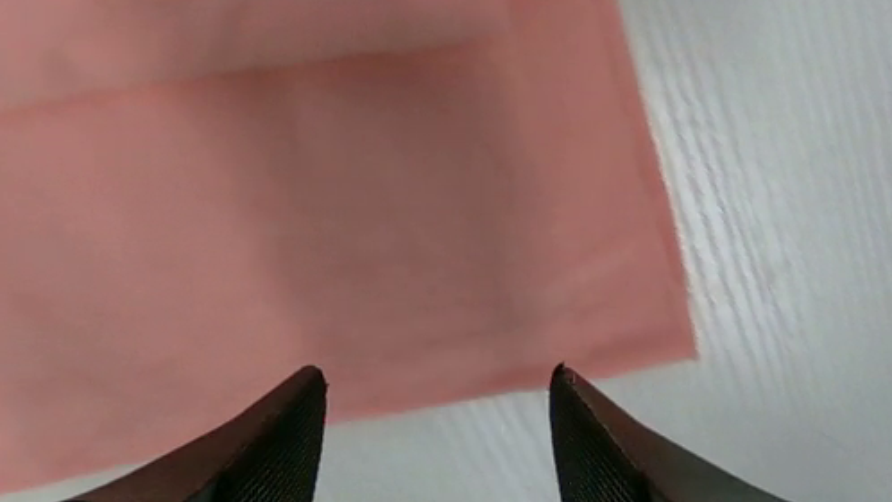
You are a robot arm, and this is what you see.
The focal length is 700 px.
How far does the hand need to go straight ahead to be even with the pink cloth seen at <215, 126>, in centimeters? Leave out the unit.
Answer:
6.4
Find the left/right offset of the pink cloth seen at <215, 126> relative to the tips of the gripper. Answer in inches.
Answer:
2.3 left
